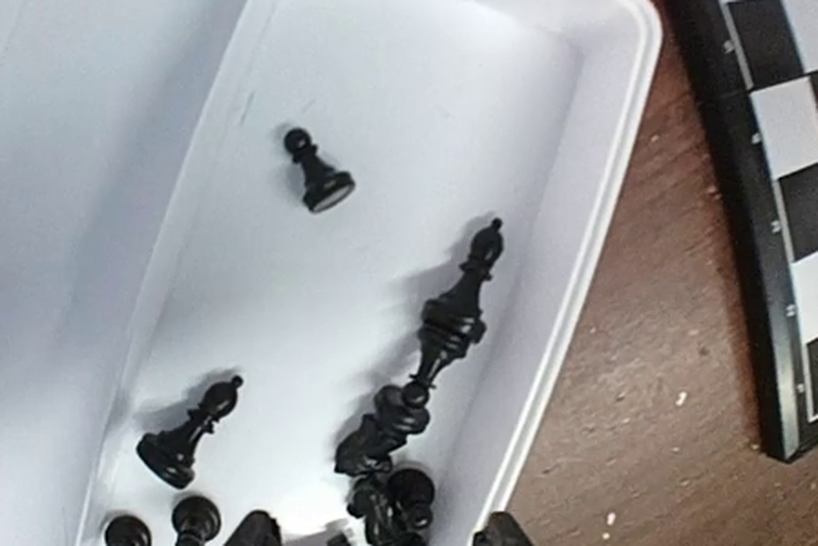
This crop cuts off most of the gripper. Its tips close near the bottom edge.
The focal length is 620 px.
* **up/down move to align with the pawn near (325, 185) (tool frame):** 1 inch up
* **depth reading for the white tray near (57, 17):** 7 inches
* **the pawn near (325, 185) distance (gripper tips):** 4 inches
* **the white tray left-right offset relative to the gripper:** 4 inches left
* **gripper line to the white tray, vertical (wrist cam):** 3 inches up
